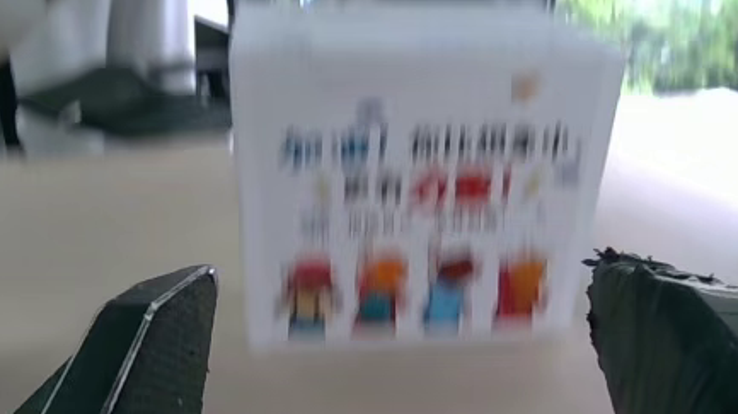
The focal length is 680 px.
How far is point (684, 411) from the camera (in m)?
0.076
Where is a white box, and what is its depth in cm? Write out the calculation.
Pixel: (421, 137)
Opposite edges: (239, 172), (602, 163)
Span in the image = sqrt((602 - 239)^2 + (172 - 163)^2) = 363 px
Physical span ≈ 14.5 cm
Depth = focal length * physical span / span in the image = 680 * 14.5 / 363 = 27.2 cm
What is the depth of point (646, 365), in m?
0.085
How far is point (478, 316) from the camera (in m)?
0.304
